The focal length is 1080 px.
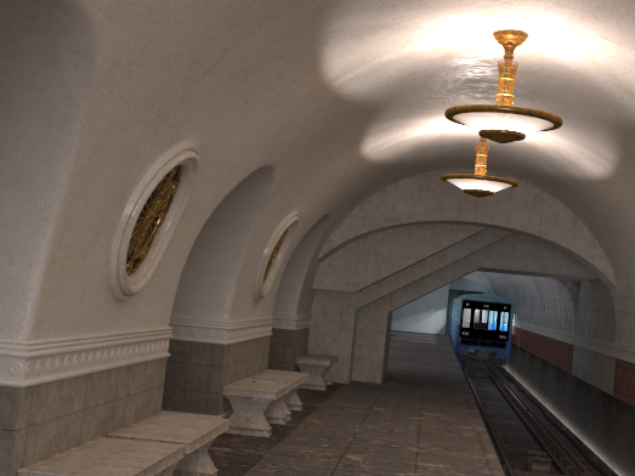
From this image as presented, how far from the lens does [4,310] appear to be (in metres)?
6.32

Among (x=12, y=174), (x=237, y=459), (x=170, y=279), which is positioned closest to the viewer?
(x=12, y=174)

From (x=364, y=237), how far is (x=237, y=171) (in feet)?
32.8

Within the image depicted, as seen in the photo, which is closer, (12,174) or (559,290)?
(12,174)

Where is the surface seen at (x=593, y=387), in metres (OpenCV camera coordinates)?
(5.66, 3.09, 21.95)

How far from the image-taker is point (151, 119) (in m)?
6.86

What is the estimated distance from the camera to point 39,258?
6.29 metres

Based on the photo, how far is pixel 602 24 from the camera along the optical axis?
8249mm

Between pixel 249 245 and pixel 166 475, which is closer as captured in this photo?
pixel 166 475

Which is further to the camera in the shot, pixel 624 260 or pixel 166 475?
pixel 624 260

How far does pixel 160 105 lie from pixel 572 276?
50.5 feet

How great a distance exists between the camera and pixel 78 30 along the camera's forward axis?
5302 mm

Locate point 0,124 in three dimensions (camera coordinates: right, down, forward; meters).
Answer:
(-1.72, -0.62, 6.02)

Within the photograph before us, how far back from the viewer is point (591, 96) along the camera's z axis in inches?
419

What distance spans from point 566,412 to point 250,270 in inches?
593

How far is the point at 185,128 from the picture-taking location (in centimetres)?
759

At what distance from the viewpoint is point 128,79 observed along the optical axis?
610 cm

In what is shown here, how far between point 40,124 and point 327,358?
13320mm

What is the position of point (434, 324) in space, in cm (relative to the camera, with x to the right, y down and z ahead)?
(609, 452, 5618)

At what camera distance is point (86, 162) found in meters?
6.30

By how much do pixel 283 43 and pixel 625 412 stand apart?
1260cm

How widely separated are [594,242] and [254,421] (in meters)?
8.36

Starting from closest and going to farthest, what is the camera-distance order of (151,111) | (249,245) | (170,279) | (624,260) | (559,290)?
(151,111) → (170,279) → (249,245) → (624,260) → (559,290)
